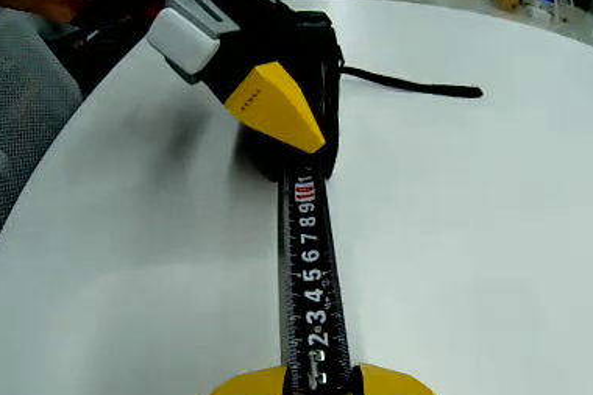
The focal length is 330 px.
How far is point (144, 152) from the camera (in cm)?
22.3
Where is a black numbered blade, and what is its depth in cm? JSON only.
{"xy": [317, 359], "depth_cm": 11.0}
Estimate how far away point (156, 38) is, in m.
0.126
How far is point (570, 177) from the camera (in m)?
0.214
